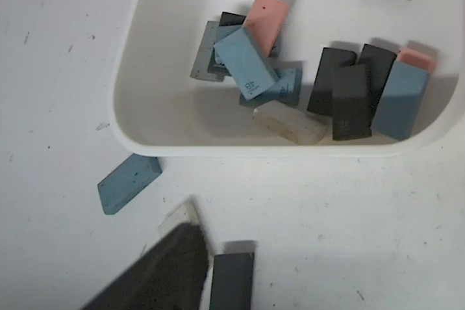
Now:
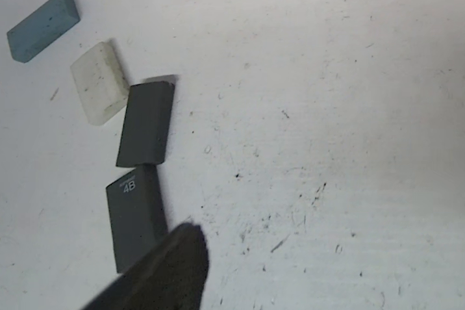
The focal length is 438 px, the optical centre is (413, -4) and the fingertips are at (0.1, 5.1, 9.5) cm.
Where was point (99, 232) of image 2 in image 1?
out of view
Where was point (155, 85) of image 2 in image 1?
[237, 257]
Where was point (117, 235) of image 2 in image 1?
out of view
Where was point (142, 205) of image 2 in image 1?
out of view
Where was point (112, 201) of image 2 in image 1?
out of view
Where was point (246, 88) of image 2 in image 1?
[321, 262]
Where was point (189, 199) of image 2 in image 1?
out of view
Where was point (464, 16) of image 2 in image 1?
out of view
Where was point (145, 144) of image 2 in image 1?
out of view
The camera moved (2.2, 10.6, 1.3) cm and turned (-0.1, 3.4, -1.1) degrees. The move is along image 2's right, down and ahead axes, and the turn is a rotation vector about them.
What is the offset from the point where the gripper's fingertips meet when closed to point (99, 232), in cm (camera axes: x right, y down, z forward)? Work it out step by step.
Match in image 1: out of view, so can't triangulate
Estimated depth ≈ 24.7 cm
Right of the camera ≈ -17.8 cm
Down from the camera ≈ 12.4 cm
Offset = (right, down, depth) - fingertips = (-17.8, 12.4, 24.7) - (0.1, 5.1, 9.5) = (-17.9, 7.3, 15.2) cm
Is that point where the fingertips would close? no
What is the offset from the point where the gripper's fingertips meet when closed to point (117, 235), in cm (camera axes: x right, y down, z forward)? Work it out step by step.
Match in image 1: out of view, so can't triangulate
Estimated depth ≈ 23.3 cm
Right of the camera ≈ -15.8 cm
Down from the camera ≈ 11.9 cm
Offset = (right, down, depth) - fingertips = (-15.8, 11.9, 23.3) - (0.1, 5.1, 9.5) = (-15.9, 6.8, 13.8) cm
Is that point where the fingertips would close? no
